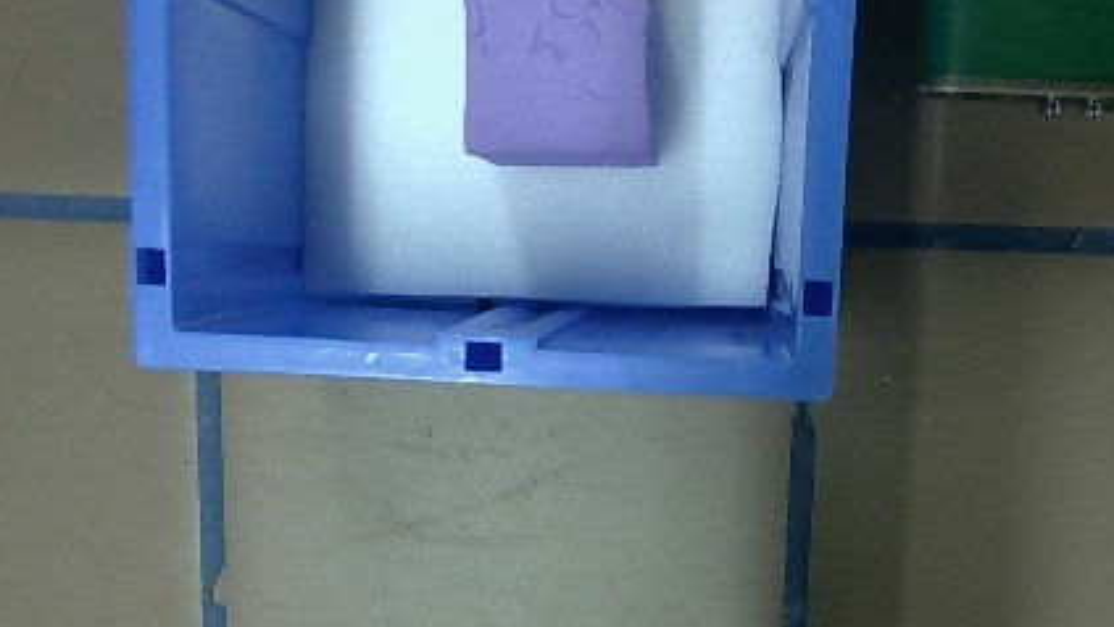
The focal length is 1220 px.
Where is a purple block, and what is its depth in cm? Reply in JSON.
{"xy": [557, 30], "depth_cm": 35.0}
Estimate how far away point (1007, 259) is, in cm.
40.6
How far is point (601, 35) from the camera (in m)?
0.350
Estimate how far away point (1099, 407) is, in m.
0.412
